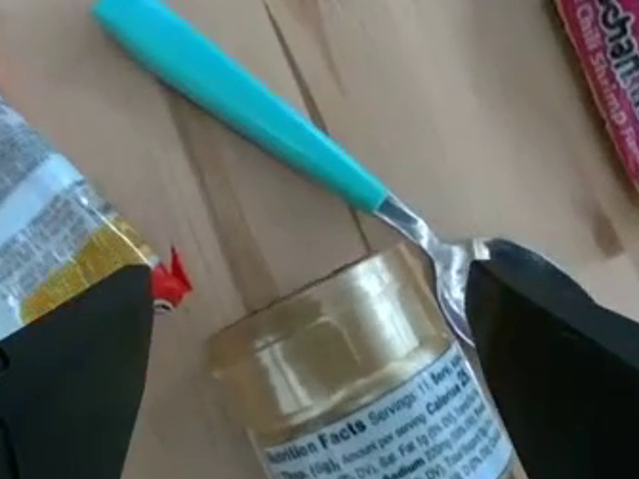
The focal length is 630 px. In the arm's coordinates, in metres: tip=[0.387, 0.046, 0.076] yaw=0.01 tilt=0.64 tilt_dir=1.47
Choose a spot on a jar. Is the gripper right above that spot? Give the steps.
Jar: pixel (374, 405)
Where the gripper would land: (300, 311)
Error right in the picture ≈ 0.016 m
Error up in the picture ≈ -0.020 m
Picture right, in the arm's axes = (cos(yaw), sin(yaw)) = (cos(0.01), sin(0.01)) = (1.000, 0.010)
Picture up, in the arm's axes = (-sin(yaw), cos(yaw)) = (-0.010, 1.000)
Move = error right × picture right + error up × picture up = 0.016 × (1.000, 0.010) + (-0.020) × (-0.010, 1.000) = (0.016, -0.020) m
New position = tip + move = (0.387, 0.046) + (0.016, -0.020) = (0.403, 0.026) m
Length of the move = √(0.016² + (-0.020)²) = 0.026 m
Lined up (within 0.02 m)? 0.026 ≥ 0.02, so no
